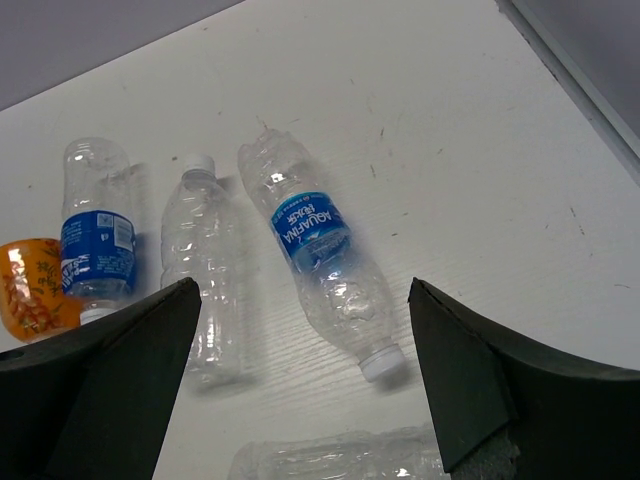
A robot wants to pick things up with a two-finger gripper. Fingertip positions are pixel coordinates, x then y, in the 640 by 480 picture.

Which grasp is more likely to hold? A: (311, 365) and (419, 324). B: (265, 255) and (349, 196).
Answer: B

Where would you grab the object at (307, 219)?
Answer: [[278, 271], [361, 224]]

